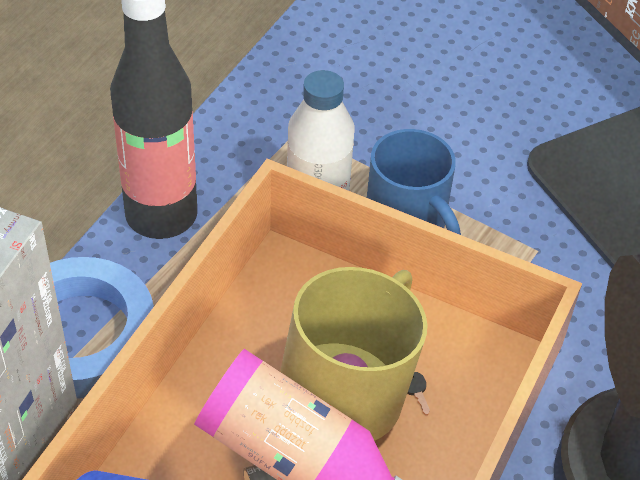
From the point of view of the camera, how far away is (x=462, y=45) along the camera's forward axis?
3.862 ft

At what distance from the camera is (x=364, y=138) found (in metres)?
1.090

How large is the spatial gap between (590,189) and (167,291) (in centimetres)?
38.7

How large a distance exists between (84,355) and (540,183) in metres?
0.411

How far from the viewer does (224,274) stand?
0.949 m

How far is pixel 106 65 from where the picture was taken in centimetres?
245.1

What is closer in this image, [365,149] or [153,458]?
[153,458]

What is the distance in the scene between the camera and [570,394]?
921mm

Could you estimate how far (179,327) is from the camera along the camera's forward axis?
0.902 m

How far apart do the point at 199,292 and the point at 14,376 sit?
0.186m

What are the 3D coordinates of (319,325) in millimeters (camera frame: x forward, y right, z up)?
(889, 0, -62)

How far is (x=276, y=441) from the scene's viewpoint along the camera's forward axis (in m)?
0.778

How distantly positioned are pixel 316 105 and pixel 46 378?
0.280 meters

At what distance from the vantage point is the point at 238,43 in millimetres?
2510

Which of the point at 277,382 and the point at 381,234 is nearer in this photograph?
the point at 277,382

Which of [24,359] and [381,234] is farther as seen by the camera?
[381,234]

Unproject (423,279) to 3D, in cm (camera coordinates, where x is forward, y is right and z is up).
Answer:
(96.2, 8.1, -3.1)
